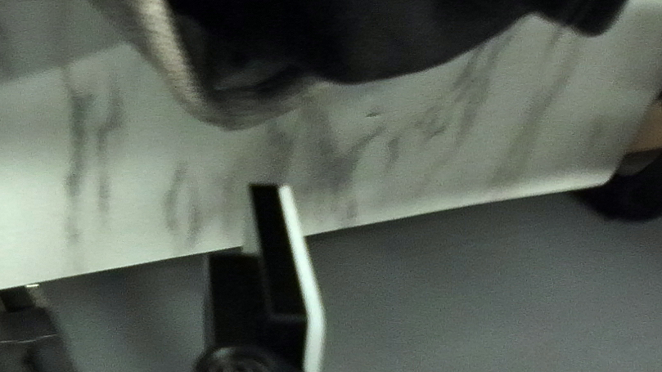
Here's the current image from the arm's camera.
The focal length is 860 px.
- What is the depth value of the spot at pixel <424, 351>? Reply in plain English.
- The spot at pixel <424, 351> has a depth from the camera of 49.5cm.
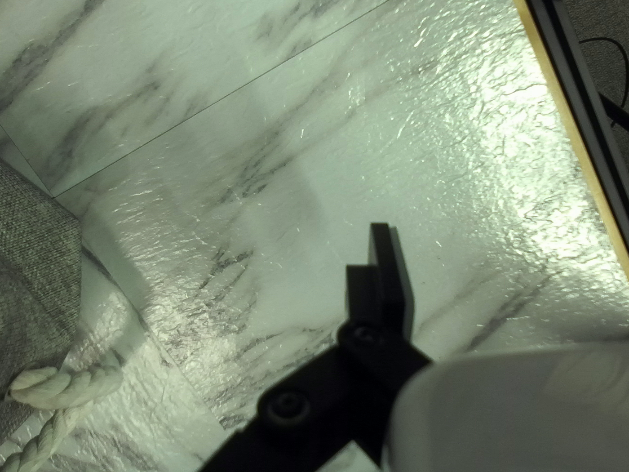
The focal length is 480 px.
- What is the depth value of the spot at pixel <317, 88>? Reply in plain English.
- The spot at pixel <317, 88> has a depth from the camera of 30.3cm.
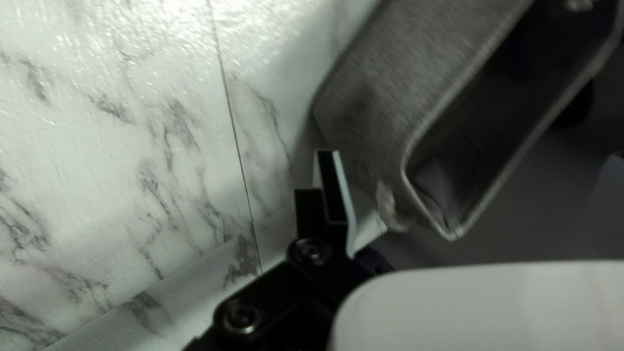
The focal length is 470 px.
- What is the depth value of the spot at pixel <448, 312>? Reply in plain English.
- The spot at pixel <448, 312> has a depth from the camera of 7.5cm.
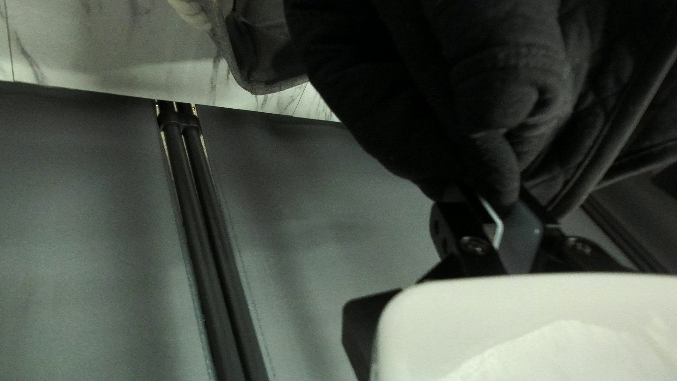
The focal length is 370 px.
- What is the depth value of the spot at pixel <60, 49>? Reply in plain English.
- The spot at pixel <60, 49> has a depth from the camera of 35.8cm.
